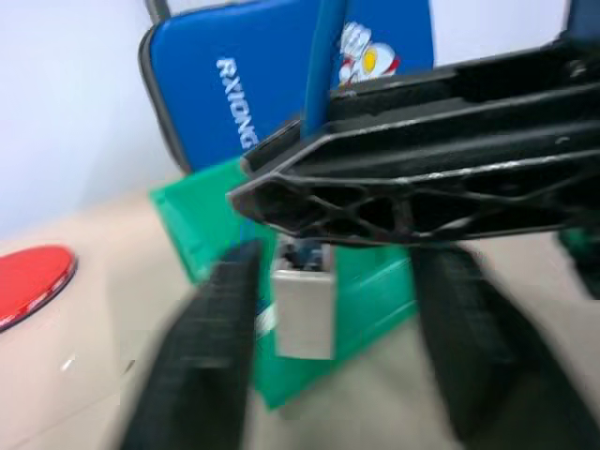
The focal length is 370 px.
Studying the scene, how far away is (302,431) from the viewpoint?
0.497ft

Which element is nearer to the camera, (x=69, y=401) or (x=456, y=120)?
(x=456, y=120)

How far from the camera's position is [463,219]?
6.6 cm

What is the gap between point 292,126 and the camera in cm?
7.8

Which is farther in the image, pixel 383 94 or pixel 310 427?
pixel 310 427

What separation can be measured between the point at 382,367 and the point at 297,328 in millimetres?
76

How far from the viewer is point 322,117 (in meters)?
0.072

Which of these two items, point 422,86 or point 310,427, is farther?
point 310,427

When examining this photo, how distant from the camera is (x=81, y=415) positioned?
0.191 meters

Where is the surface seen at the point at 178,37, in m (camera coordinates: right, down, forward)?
(-0.112, -0.175, 0.343)

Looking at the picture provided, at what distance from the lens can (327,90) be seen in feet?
0.234

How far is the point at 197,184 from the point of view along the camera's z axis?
10.21 inches

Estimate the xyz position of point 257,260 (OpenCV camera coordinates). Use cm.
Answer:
(-1.1, 0.9, 9.7)

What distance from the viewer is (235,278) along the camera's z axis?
8.3 cm

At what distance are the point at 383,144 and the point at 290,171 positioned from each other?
0.71 inches

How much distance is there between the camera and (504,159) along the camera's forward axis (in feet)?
0.197

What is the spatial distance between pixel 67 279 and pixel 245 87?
0.248m

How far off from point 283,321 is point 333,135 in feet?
0.210

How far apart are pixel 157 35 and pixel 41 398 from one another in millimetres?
303

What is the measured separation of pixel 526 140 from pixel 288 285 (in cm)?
6.4

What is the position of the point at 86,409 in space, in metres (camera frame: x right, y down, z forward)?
(-0.112, 0.097, 0.194)
